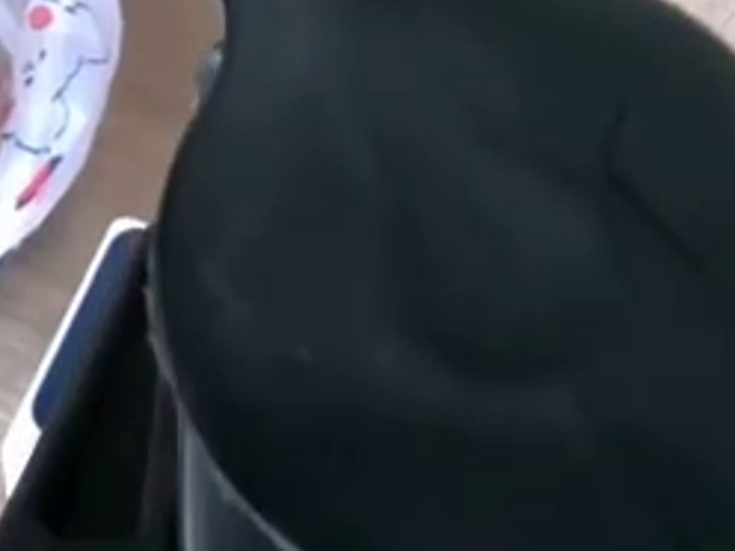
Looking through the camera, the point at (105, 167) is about 19 inches away.
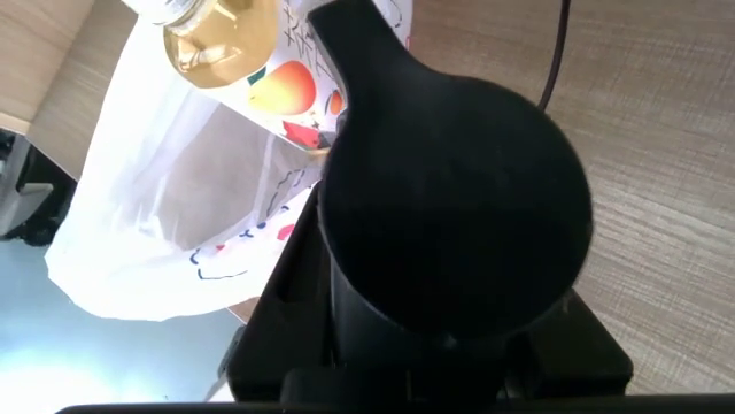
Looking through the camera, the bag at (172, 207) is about 14 inches away.
